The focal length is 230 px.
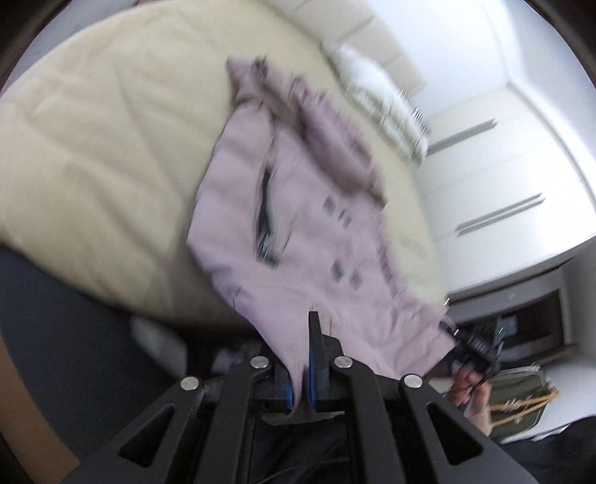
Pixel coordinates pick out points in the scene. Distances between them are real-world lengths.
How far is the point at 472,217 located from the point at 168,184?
2.306 m

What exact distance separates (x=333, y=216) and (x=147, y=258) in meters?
0.301

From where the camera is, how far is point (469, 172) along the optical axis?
1718 mm

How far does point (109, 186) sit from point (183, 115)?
0.477 feet

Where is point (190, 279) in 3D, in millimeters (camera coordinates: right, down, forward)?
(-94, 20, 188)

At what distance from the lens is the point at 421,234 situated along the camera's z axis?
1.044 metres

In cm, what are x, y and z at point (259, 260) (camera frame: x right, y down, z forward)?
(-3.8, 0.3, 23.0)

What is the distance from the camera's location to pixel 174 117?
21.8cm

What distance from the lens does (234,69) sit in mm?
321

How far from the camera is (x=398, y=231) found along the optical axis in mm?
750

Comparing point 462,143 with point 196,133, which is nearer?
point 196,133

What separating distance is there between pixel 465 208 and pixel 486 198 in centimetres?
25.6

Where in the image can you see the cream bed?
(93,149)

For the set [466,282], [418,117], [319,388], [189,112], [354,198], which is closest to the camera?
[319,388]

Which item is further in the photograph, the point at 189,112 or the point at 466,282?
the point at 466,282

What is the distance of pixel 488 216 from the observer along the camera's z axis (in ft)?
5.039

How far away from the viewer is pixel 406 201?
1.015m

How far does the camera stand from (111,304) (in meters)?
0.137
